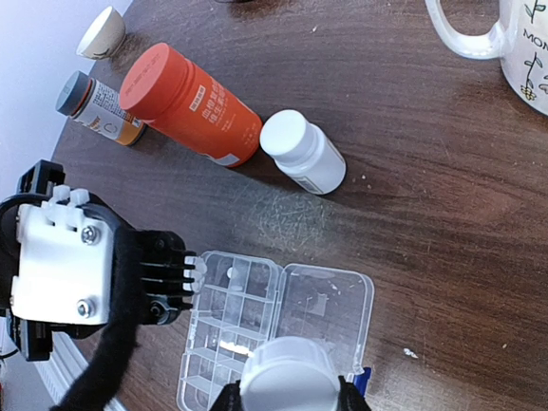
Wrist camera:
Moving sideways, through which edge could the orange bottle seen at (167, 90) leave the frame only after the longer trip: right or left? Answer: right
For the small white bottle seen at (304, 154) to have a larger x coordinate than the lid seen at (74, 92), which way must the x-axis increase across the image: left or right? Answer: right
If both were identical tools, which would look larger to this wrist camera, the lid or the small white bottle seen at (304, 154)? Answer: the small white bottle
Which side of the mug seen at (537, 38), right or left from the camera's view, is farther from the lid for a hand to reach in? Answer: right
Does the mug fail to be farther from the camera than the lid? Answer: yes
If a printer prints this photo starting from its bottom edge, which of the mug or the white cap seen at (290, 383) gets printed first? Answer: the white cap
